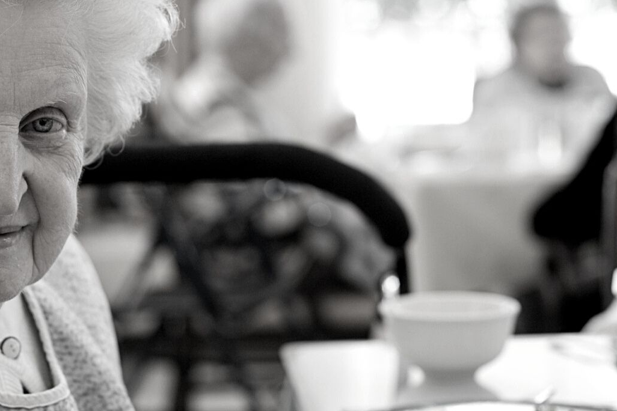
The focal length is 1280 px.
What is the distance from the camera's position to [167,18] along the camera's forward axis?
126cm

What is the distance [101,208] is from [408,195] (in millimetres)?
1356

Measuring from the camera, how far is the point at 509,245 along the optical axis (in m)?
4.00

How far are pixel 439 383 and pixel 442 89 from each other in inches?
203

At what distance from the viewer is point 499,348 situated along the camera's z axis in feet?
4.80

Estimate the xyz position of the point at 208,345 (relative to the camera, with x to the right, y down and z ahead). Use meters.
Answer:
(-0.33, 0.47, 4.24)

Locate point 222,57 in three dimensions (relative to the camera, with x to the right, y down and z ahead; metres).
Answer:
(-0.31, -0.52, 4.54)

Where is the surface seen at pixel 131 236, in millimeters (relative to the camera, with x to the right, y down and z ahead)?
(-648, 114, 4676)

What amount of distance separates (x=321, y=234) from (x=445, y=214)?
1.59ft

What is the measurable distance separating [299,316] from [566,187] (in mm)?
1090

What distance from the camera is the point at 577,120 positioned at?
490 cm

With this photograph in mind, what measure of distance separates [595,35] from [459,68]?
28.0 inches

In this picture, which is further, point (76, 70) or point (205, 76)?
point (205, 76)

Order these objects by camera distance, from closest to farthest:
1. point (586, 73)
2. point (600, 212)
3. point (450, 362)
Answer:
point (450, 362) → point (600, 212) → point (586, 73)

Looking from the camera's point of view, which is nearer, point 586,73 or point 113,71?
point 113,71

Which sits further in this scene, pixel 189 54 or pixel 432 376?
pixel 189 54

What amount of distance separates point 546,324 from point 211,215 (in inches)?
42.2

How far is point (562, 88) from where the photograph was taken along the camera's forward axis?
539 cm

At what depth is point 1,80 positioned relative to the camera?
101cm

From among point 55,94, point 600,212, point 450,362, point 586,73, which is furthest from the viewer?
point 586,73

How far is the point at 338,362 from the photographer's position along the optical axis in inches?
62.8

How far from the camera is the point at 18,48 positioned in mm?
1016

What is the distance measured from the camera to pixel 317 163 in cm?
186
